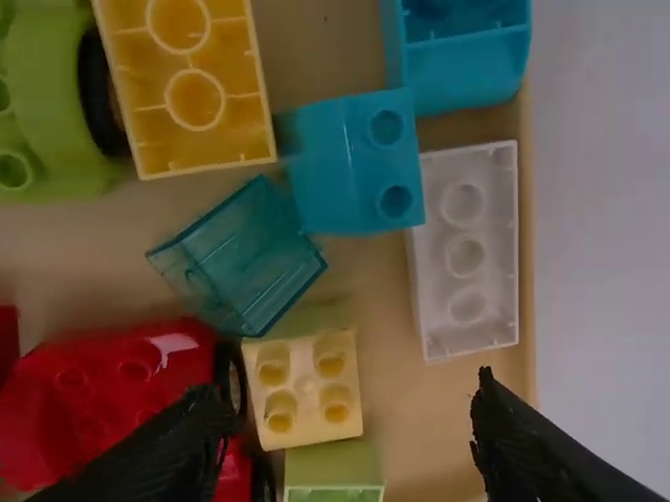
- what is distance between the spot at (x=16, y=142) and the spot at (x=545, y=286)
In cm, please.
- 15.8 cm
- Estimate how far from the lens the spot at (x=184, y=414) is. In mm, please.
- 74 mm
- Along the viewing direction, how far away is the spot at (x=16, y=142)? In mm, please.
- 91 mm
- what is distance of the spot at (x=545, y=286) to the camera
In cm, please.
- 14.4 cm
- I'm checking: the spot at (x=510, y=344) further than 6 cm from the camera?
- yes
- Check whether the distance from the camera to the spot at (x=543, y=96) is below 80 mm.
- no
